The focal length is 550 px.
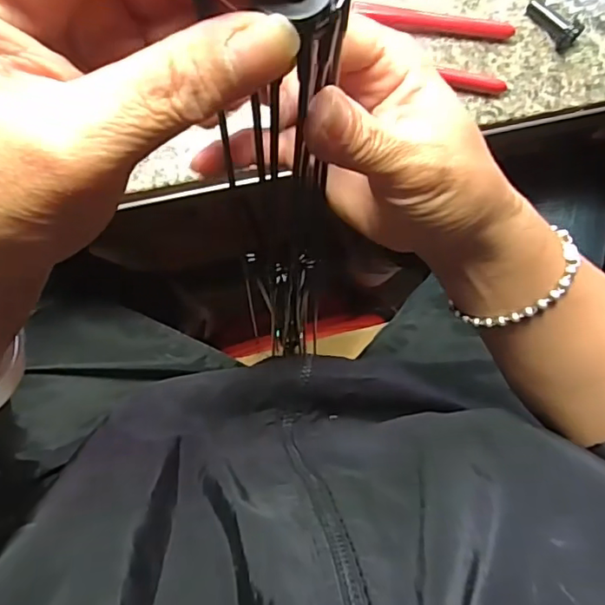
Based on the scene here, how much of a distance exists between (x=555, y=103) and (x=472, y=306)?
17.8 centimetres

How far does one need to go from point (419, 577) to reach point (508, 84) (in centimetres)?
29.3

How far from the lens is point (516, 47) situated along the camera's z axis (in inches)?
13.87

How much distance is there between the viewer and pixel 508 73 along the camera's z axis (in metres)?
0.35

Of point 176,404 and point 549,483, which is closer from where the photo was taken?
point 549,483

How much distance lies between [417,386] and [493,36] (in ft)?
0.83

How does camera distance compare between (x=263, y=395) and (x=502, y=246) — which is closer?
(x=502, y=246)

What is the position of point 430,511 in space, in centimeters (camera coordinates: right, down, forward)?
(5.7, 9.1, 26.2)

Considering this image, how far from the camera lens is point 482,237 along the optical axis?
223 millimetres

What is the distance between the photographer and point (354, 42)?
17.4 cm

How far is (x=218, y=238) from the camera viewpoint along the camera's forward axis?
2.804ft

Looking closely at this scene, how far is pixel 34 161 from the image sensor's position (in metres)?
0.11

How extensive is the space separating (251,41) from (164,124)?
0.03m

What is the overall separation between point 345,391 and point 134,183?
206 millimetres

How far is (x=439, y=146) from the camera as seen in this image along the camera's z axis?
178 mm

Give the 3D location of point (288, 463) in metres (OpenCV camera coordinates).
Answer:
(-0.008, 0.092, 0.341)

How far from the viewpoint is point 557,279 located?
0.25m

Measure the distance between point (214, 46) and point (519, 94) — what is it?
0.30 metres

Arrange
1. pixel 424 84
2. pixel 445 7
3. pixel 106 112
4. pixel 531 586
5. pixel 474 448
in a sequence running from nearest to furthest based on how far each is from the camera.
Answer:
pixel 106 112 → pixel 424 84 → pixel 531 586 → pixel 474 448 → pixel 445 7

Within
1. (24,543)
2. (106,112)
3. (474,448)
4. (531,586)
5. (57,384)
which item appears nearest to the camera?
(106,112)

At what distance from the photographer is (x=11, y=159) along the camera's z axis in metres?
0.11

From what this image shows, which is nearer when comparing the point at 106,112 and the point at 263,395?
the point at 106,112

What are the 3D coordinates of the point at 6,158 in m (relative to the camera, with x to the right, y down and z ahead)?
(-0.062, -0.030, 0.112)
